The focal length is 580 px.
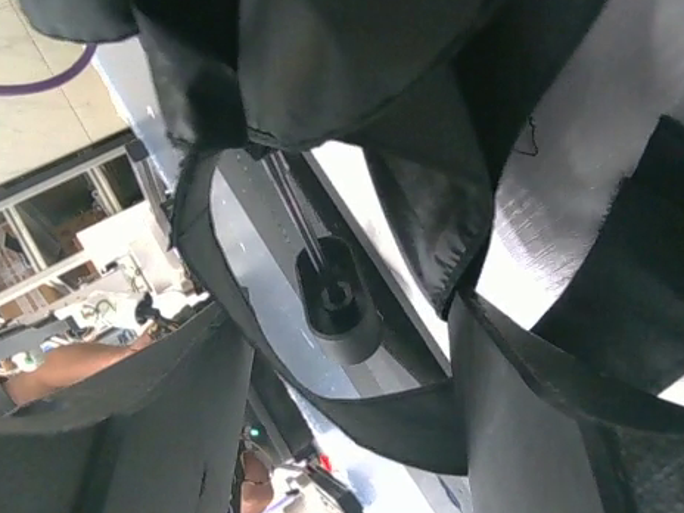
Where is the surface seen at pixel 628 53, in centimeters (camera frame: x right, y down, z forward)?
(4.9, -3.5, 9.6)

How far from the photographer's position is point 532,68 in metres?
0.10

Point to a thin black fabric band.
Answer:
(400, 422)

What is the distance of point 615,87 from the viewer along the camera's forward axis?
10.1cm

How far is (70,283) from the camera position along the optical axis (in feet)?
9.32

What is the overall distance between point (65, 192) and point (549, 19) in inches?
127.29

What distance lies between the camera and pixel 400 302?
9.60 inches

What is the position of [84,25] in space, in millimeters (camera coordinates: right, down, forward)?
(-44, -40, 98)

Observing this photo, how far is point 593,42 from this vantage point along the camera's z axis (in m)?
0.10

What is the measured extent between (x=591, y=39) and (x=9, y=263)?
3249 mm

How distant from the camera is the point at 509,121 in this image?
0.11 m

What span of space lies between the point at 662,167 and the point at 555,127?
26 mm

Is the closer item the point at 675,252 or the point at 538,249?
the point at 675,252

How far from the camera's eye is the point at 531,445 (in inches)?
3.16

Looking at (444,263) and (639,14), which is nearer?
(639,14)

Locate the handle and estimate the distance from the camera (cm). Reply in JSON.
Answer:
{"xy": [333, 302], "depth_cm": 19.0}

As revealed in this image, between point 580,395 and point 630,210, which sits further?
point 630,210

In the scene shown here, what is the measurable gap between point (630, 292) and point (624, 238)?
0.045 ft

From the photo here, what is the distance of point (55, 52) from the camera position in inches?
109.63
